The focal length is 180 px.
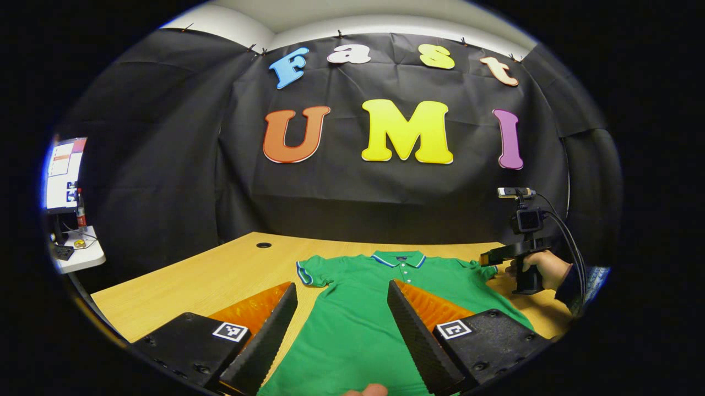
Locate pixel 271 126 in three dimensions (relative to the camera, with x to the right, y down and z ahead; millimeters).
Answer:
(-327, -346, 621)

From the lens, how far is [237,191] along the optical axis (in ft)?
2.224

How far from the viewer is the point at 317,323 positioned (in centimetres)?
21.1

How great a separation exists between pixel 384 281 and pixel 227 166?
2.673 ft

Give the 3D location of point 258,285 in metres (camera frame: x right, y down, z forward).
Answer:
(-0.201, 0.208, 0.302)

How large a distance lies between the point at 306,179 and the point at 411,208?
0.383m

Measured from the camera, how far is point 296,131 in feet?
1.986

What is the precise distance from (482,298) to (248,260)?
576 millimetres

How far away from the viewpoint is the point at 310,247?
22.17 inches

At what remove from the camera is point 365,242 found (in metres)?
0.622

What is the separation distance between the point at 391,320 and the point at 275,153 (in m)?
0.694

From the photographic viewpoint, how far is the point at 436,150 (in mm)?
529

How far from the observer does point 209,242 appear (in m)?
0.618

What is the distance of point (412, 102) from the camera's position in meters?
0.525

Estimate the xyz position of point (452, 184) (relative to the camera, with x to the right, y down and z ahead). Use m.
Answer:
(0.347, -0.061, 0.531)

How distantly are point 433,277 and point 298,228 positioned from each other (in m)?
0.508

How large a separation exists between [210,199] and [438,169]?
0.954m

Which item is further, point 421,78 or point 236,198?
point 236,198

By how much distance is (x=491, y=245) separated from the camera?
19.65 inches
